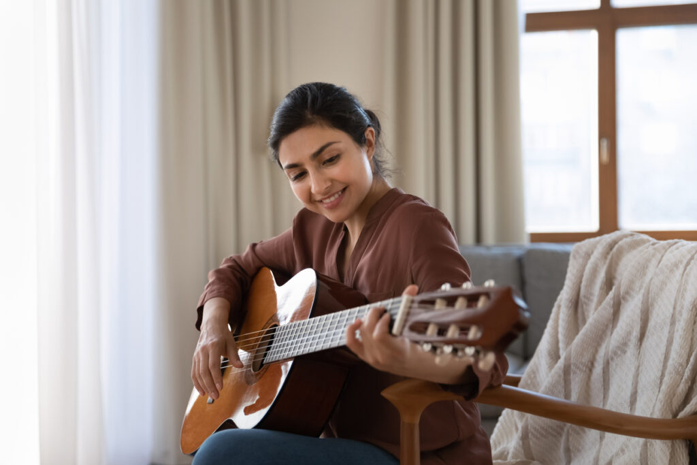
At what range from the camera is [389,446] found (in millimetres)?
1102

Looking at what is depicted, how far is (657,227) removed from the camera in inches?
127

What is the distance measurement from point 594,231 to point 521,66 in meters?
0.95

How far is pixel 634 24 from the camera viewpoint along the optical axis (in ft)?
10.3

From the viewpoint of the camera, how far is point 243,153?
2975 mm

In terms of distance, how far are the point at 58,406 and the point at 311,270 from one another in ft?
4.26

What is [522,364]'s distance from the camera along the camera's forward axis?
236cm

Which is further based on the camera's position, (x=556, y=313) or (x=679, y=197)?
(x=679, y=197)

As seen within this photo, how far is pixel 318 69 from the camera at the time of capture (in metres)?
3.15

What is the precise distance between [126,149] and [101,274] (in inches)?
21.4

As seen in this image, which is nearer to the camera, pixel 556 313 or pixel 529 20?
pixel 556 313

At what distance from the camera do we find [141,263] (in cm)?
263

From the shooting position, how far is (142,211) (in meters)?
2.63

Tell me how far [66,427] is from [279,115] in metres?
1.42

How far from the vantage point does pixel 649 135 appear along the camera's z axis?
10.6ft

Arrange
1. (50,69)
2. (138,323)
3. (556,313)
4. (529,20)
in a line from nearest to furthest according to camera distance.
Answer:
(556,313), (50,69), (138,323), (529,20)

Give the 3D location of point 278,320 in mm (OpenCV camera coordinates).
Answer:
(-147, 185, 1271)

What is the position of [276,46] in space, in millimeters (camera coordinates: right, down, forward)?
(-359, -929, 3023)

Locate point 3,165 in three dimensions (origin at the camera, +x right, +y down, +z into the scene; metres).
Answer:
(-1.01, -0.20, 1.78)

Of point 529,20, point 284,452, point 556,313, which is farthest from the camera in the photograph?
point 529,20

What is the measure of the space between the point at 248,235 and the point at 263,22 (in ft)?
3.46

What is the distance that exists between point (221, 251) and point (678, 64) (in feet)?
8.45

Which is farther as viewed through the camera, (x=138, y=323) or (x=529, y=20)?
(x=529, y=20)
